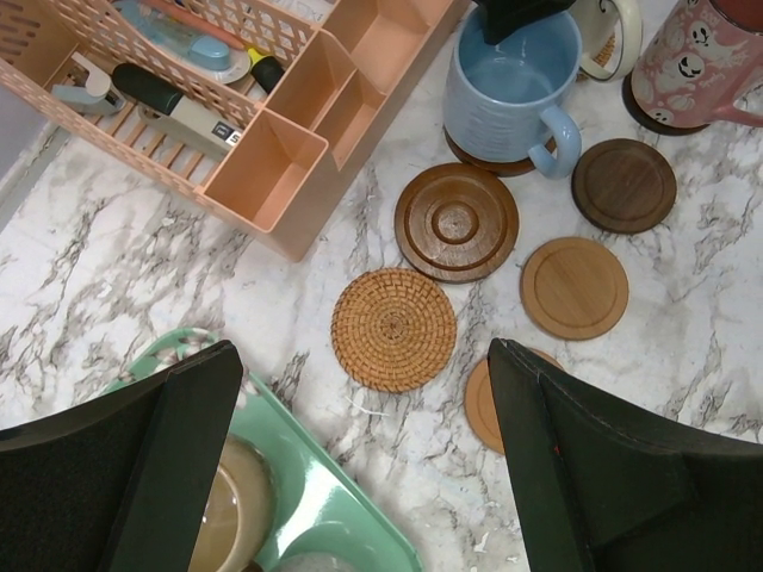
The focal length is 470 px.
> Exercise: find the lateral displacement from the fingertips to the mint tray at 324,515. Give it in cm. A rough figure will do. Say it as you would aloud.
Left: four centimetres
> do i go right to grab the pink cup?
Yes
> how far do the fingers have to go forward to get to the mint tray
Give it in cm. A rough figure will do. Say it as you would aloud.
Two centimetres
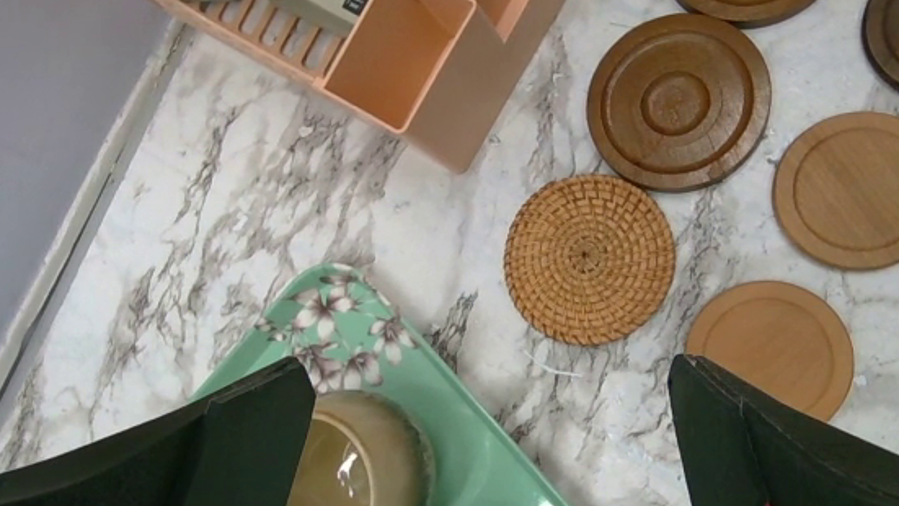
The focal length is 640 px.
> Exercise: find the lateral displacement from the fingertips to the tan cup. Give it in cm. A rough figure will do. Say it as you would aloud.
Left: ten centimetres
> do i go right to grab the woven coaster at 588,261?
Yes
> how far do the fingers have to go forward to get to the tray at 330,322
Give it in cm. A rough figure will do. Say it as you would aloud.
Nineteen centimetres
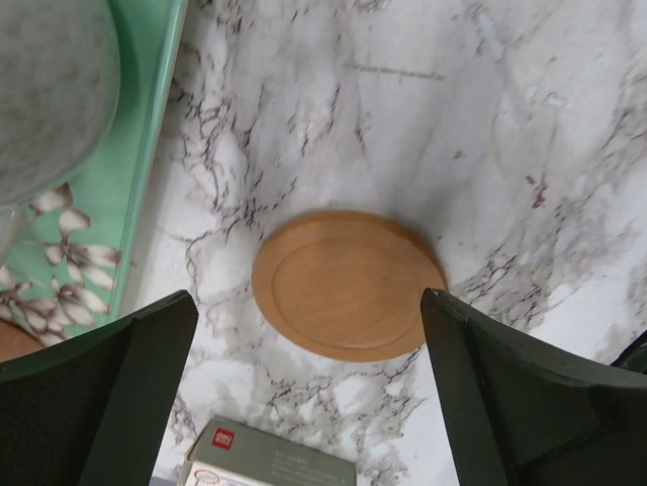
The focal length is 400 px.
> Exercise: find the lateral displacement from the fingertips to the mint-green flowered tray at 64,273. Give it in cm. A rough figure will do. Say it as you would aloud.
Left: thirteen centimetres
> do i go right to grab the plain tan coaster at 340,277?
Yes
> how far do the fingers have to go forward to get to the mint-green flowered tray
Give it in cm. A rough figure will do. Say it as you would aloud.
Four centimetres
